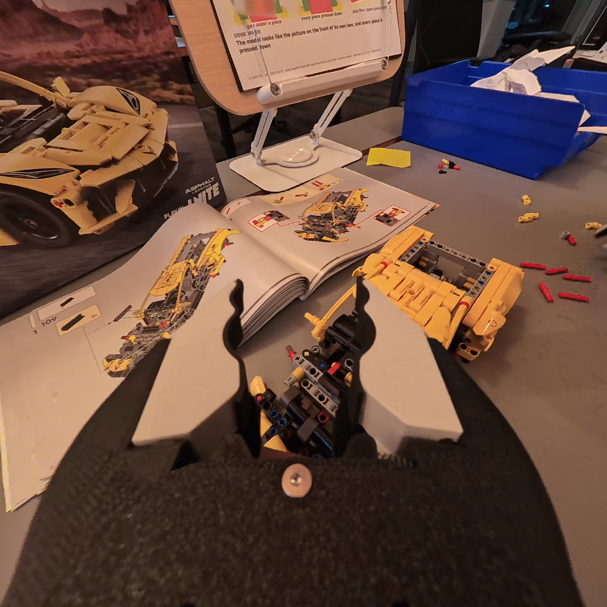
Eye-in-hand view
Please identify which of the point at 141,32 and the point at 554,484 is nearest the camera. the point at 554,484
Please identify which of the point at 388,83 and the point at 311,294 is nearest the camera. the point at 311,294
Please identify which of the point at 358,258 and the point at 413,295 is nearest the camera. the point at 413,295
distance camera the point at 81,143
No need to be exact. roughly 0.25 m
